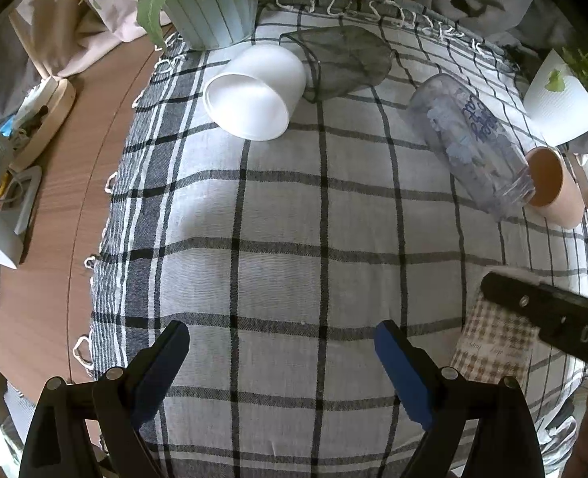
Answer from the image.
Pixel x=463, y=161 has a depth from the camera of 151 mm.
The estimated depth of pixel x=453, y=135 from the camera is 148 mm.
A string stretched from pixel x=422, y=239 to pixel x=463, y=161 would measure 73 mm.
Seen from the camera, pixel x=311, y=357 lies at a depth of 152 mm.
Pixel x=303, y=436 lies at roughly 136 mm from the camera.
